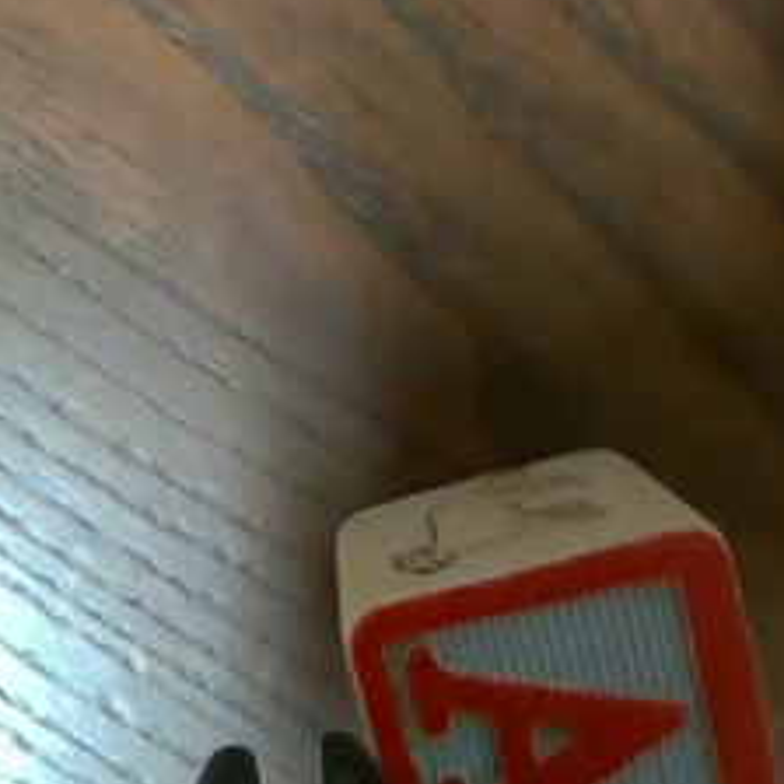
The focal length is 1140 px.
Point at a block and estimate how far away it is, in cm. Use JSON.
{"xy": [554, 666], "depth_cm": 8.7}
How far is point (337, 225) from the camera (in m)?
0.109
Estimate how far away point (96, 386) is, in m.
0.113
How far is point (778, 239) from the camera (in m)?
0.108
